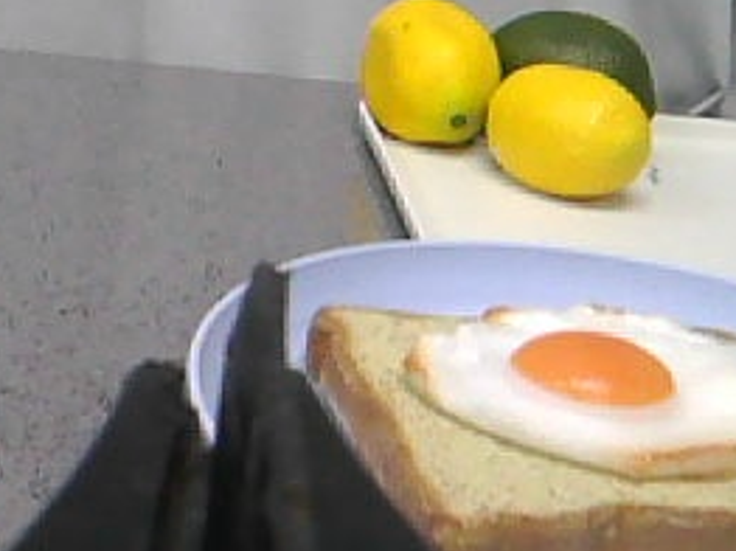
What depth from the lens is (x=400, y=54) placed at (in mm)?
657

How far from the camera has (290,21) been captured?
78.9 centimetres

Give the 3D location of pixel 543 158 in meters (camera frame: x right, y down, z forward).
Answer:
(0.076, -0.051, 0.604)

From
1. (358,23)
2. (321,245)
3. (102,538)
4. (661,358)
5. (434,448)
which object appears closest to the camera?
(102,538)

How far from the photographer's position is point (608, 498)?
0.324 metres

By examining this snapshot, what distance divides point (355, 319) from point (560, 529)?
0.346 feet

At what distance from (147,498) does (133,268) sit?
39.5 centimetres

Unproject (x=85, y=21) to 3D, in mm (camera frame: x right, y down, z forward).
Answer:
(-162, -146, 774)

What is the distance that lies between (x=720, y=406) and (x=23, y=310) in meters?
0.213

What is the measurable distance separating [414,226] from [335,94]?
260 millimetres

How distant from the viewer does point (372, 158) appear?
2.154 ft

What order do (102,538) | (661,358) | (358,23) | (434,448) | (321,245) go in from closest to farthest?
(102,538)
(434,448)
(661,358)
(321,245)
(358,23)

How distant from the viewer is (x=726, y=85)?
82.7 cm

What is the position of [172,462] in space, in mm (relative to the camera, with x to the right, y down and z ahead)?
(-15, 14, 107)

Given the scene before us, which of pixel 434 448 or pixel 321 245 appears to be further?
pixel 321 245

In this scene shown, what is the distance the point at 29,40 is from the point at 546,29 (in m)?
0.299

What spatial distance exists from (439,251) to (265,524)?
0.355 m

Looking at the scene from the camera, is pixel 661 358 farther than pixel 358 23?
No

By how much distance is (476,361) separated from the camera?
1.202ft

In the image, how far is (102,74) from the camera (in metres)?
0.756

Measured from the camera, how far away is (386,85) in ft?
2.171

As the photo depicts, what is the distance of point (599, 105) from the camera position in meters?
0.600
